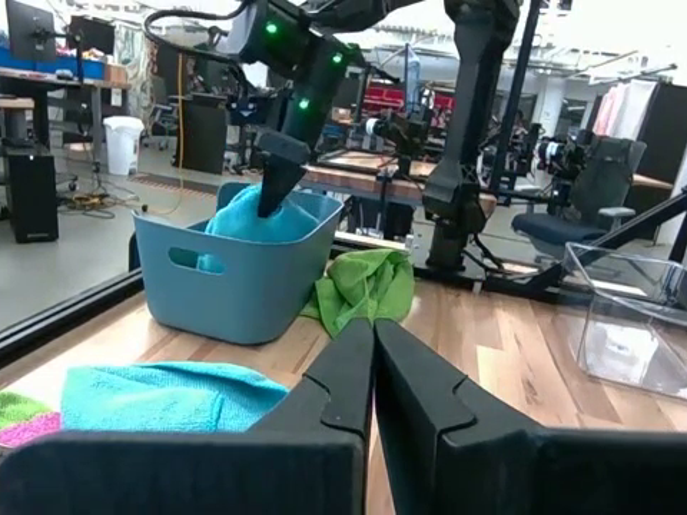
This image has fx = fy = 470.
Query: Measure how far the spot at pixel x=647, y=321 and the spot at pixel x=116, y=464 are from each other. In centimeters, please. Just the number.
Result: 55.1
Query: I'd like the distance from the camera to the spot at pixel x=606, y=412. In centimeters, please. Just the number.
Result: 45.3
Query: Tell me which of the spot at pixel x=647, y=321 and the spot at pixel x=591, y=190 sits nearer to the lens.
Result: spot at pixel x=647, y=321
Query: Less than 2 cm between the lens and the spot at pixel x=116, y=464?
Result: nope
